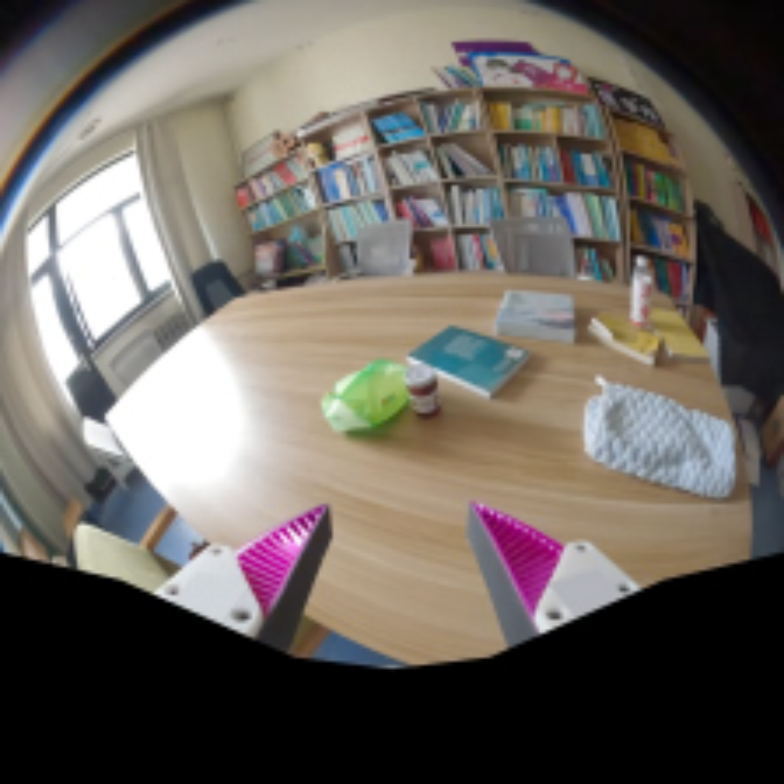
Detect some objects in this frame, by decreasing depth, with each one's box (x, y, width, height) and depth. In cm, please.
- black chair: [192, 259, 53, 56]; 221.7 cm
- gray chair: [357, 220, 56, 56]; 205.7 cm
- wooden bookshelf: [252, 88, 378, 196]; 141.8 cm
- gray chair: [490, 217, 88, 59]; 129.8 cm
- gray book: [497, 290, 77, 53]; 73.8 cm
- teal book: [410, 326, 118, 73]; 65.5 cm
- yellow book: [588, 312, 74, 52]; 62.3 cm
- green plastic bag: [322, 360, 88, 70]; 57.2 cm
- small brown jar: [406, 364, 35, 52]; 53.6 cm

